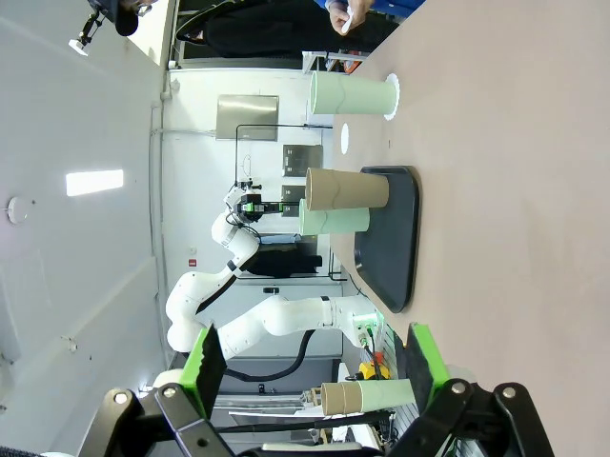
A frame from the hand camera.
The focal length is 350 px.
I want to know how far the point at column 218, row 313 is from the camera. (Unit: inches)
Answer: Roughly 177.3 inches.
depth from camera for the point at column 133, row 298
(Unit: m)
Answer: The camera is 3.406 metres from the point at column 133, row 298.
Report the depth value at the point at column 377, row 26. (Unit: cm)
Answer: 216.7 centimetres, roughly.
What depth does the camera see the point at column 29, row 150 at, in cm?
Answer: Roughly 158.8 centimetres from the viewpoint.
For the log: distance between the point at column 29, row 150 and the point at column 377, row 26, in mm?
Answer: I get 2520 millimetres.
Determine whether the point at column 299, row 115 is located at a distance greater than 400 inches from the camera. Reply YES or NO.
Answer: NO
